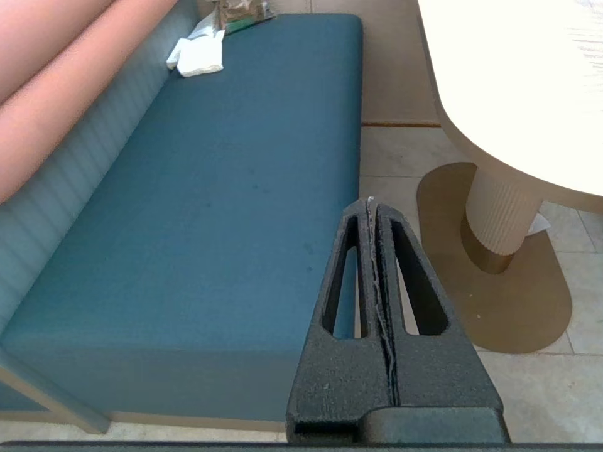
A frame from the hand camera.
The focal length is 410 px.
How far into the scene is point [5, 171], counting from the camera, in m?
0.533

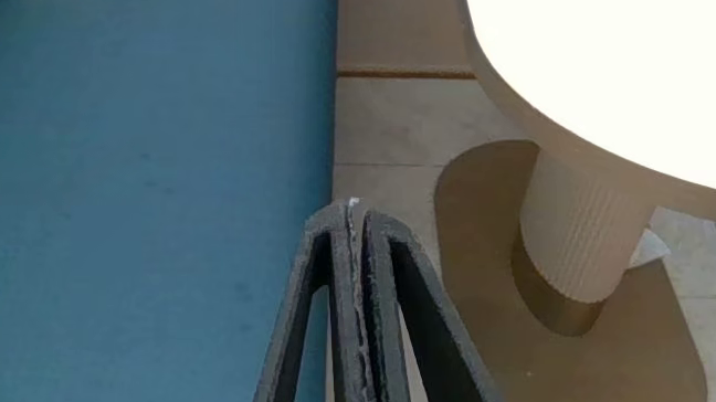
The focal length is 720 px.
How far into the scene is point [200, 32], counting from the camera, in m?
0.939

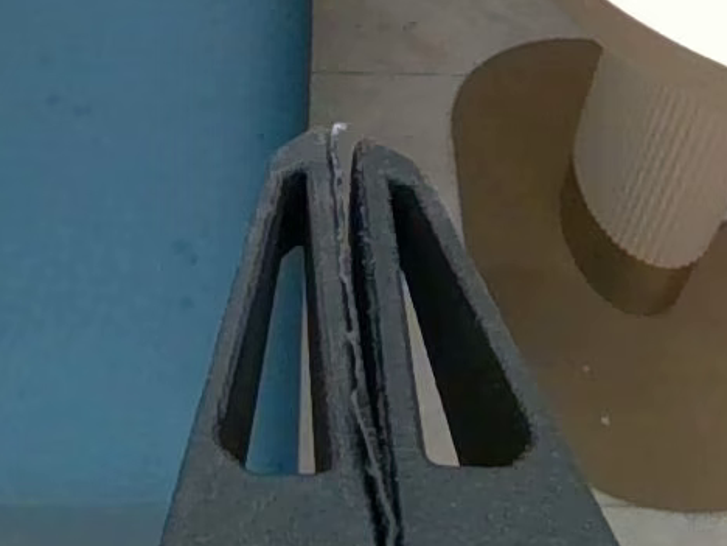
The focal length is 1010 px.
How far into the scene is point [389, 109], counting from the camera, in m?
1.391

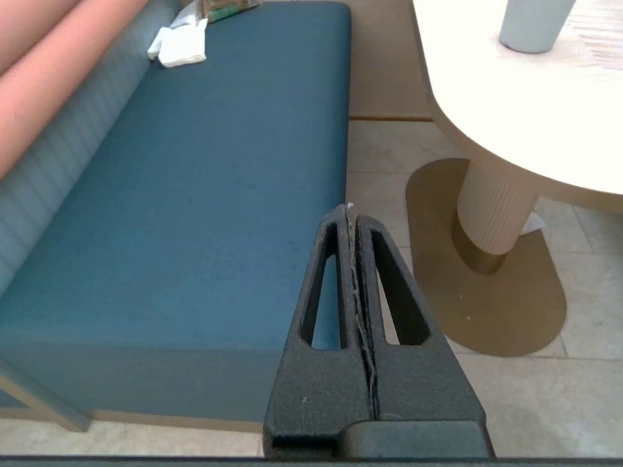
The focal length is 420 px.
How far into the scene is point [415, 126], counting from the camera, in m?
1.590

